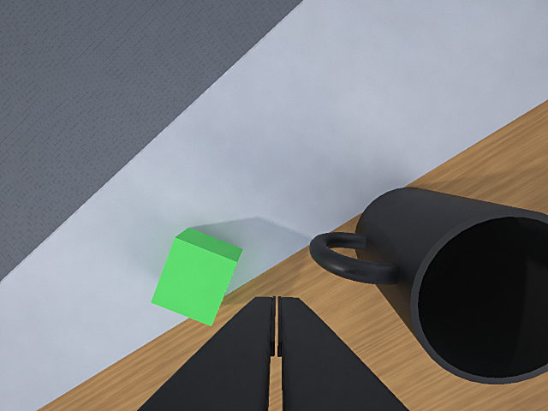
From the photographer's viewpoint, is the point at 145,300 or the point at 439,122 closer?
the point at 439,122

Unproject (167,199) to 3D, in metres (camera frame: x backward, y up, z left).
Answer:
(-0.217, 0.004, 0.075)

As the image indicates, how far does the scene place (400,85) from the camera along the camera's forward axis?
202mm

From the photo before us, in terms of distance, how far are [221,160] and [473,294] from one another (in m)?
0.177

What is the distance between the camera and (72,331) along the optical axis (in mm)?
233

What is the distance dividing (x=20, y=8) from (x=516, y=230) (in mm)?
1556

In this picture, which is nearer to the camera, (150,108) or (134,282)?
(134,282)

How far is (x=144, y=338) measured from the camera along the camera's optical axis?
233mm

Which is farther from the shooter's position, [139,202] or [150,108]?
[150,108]

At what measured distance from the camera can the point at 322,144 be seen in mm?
209

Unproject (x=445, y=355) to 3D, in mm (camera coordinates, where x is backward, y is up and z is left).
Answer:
(-134, -65, -75)

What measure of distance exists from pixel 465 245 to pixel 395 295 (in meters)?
0.096

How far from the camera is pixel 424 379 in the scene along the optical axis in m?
0.232

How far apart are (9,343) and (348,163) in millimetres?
288

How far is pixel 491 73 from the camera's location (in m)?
0.200

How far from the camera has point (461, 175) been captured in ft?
0.686

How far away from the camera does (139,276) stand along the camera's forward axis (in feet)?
0.740
